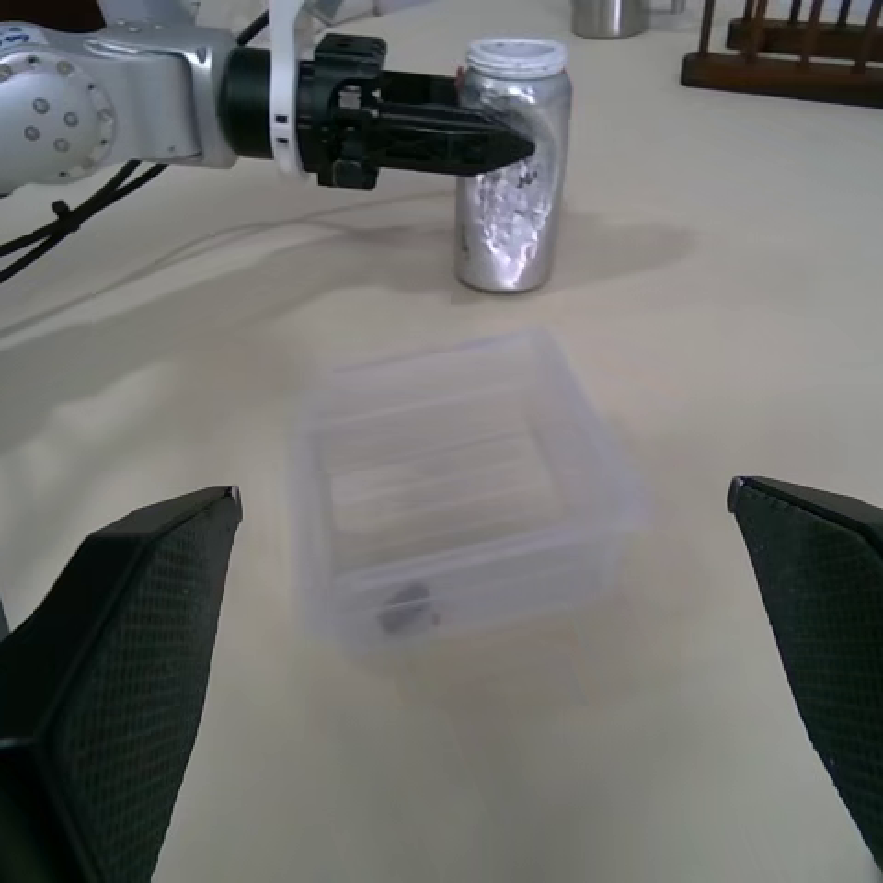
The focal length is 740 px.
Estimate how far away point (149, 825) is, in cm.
6.9
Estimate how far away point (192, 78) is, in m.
0.321
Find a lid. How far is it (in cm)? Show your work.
Position in the image: (504, 56)
Edge pixels: (468, 58), (565, 58)
Size in pixels = 565 - 468 = 97 px
Real size ≈ 4.3 cm
Distance = focal length * real size / size in pixels = 740 * 4.3 / 97 = 32.8 cm
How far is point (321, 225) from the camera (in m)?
0.452
